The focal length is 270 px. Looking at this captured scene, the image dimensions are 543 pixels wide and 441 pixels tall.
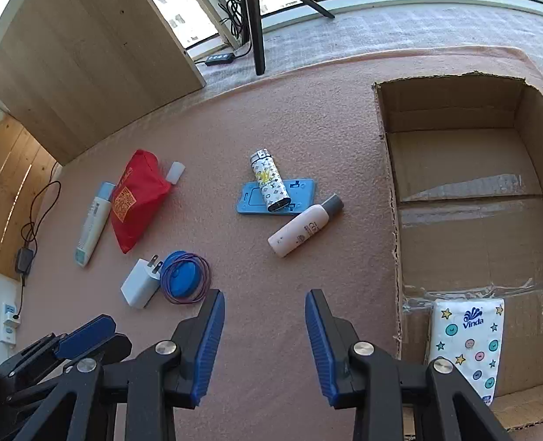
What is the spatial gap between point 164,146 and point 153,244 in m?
0.170

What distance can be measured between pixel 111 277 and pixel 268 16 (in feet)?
1.800

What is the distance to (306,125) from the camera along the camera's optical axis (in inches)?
11.54

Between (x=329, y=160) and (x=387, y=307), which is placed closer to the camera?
(x=387, y=307)

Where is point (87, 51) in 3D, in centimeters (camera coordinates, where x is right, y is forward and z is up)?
(-34.2, 34.6, 32.3)

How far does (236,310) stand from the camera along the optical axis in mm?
237

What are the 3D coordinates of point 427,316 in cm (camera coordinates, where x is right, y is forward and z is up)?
(11.5, 16.6, -7.0)

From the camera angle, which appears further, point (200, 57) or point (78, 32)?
point (200, 57)

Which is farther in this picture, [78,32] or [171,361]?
[78,32]

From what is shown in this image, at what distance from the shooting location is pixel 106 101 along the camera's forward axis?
44.9 cm

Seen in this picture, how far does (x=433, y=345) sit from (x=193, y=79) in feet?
1.614

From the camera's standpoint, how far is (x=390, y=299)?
18.9cm

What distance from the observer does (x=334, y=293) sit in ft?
0.687

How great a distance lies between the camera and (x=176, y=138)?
39.0 cm

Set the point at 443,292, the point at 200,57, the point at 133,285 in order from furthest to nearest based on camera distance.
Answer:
the point at 200,57 → the point at 133,285 → the point at 443,292

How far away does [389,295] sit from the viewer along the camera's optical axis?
0.624 ft

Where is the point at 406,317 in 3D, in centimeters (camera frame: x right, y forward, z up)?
(10.1, 17.4, -7.1)

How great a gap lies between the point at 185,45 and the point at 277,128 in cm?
38.4

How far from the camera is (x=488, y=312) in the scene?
0.123 m

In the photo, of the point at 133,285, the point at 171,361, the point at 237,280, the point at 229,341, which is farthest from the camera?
the point at 133,285

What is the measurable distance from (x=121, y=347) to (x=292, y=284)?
0.146 m

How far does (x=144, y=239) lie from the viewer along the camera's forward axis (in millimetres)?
326

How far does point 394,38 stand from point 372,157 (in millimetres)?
241
